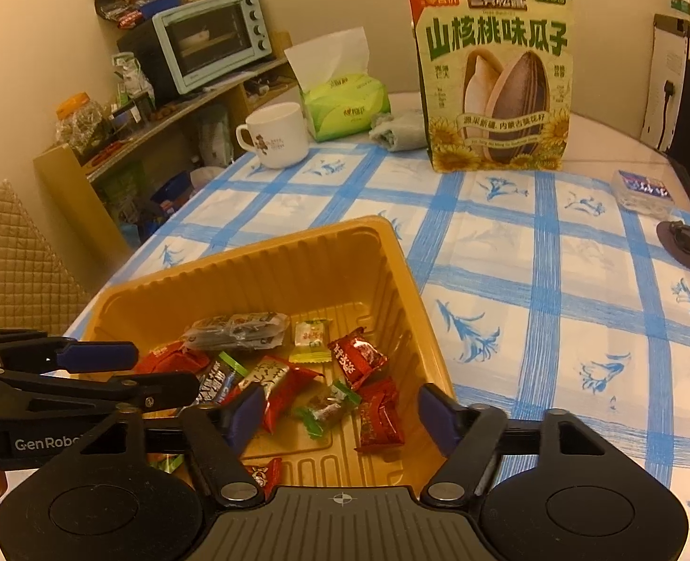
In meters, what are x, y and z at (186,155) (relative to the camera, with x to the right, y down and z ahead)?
(-0.632, -0.512, 1.257)

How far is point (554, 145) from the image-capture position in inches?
14.91

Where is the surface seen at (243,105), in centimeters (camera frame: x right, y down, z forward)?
(-32.6, -57.6, 102.3)

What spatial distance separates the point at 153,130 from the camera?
2.497ft

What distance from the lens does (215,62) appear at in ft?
3.100

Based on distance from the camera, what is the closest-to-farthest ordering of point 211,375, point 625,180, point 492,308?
point 211,375, point 492,308, point 625,180

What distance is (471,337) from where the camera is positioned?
0.842 feet

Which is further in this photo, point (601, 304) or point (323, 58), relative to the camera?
point (323, 58)

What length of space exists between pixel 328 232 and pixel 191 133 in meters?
1.230

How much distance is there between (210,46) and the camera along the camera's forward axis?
3.011ft

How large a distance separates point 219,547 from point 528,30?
44.8 centimetres

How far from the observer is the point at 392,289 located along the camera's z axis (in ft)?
0.744

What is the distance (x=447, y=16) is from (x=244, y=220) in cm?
33.7

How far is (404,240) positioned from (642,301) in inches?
9.77

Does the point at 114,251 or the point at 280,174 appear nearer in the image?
the point at 280,174

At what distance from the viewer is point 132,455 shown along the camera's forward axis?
0.189 feet

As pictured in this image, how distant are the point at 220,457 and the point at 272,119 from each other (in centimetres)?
51.4

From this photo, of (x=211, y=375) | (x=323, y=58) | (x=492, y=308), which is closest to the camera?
(x=211, y=375)

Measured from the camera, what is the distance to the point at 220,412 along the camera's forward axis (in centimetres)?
8.8

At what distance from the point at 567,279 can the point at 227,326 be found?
0.973 feet

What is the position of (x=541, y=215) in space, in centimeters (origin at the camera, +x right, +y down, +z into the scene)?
(21.6, -7.5, 34.2)

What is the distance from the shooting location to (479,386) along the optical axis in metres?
0.227

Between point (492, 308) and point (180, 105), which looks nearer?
point (492, 308)
